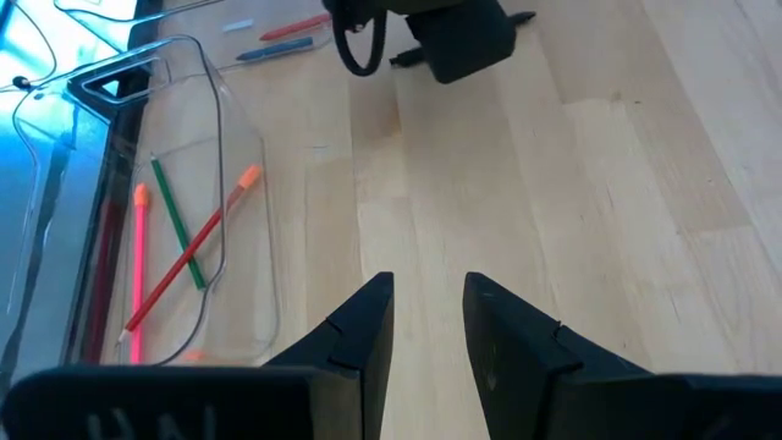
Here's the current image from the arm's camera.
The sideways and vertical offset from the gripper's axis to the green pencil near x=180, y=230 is 21cm to the left and 8cm down.
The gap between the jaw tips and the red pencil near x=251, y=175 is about 31cm.
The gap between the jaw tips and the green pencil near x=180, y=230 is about 33cm.
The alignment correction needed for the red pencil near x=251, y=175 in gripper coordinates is 15cm to the left and 3cm down.
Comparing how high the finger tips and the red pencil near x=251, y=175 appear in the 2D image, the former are lower.
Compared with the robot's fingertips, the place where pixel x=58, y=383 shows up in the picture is lower.
